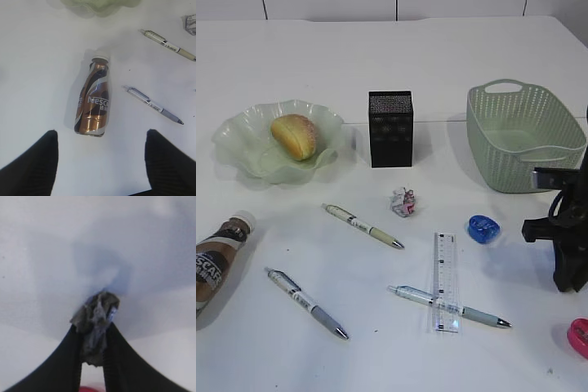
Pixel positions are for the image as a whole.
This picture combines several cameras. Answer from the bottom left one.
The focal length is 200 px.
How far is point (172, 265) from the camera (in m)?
0.093
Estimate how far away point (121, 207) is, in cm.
8.2
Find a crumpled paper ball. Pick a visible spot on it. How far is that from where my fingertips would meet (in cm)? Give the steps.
Where the fingertips would meet: at (91, 328), depth ≈ 12.1 cm
Crumpled paper ball: at (96, 318), depth ≈ 10.0 cm
Forward = object depth - fingertip depth = 10.0 - 12.1 = -2.1 cm
Right of the fingertips ≈ 0.3 cm
Down from the fingertips ≈ -0.9 cm
Straight-line distance = √(forward² + right² + down²) = √((-2.1)² + 0.3² + (-0.9)²) = 2.3 cm
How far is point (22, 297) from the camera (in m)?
0.109
